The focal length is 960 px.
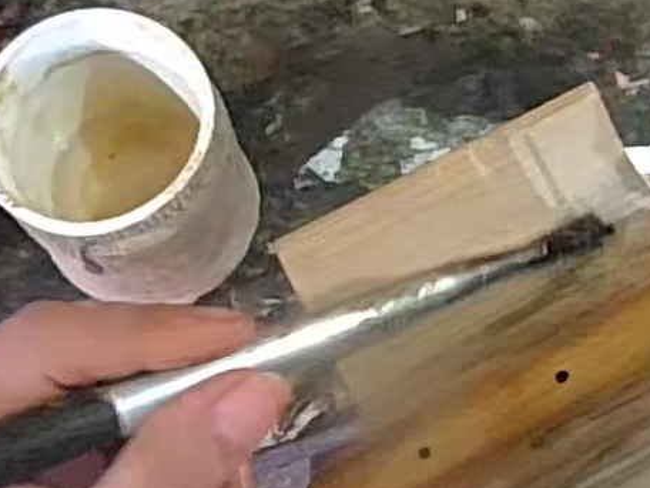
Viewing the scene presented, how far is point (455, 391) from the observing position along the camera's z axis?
0.857 ft

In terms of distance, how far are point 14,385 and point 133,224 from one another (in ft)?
0.600

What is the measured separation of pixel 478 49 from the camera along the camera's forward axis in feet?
1.749

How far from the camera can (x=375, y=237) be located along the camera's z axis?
30.0 cm

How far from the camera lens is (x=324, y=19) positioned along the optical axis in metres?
0.544

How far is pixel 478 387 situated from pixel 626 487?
0.067 meters

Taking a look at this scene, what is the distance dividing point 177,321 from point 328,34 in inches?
13.19

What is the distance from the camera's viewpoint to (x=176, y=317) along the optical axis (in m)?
0.236

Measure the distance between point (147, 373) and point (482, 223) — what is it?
12.1cm

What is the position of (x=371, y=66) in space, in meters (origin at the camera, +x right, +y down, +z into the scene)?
(0.026, -0.097, 0.534)

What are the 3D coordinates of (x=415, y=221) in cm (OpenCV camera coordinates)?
(2.9, -0.7, 30.2)

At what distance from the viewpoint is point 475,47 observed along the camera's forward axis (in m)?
0.534

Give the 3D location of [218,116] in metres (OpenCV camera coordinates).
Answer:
(-0.043, -0.053, 0.416)

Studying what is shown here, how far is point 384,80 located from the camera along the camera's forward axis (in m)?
0.530

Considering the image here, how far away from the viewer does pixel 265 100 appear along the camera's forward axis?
0.529 meters

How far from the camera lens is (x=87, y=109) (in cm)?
46.7
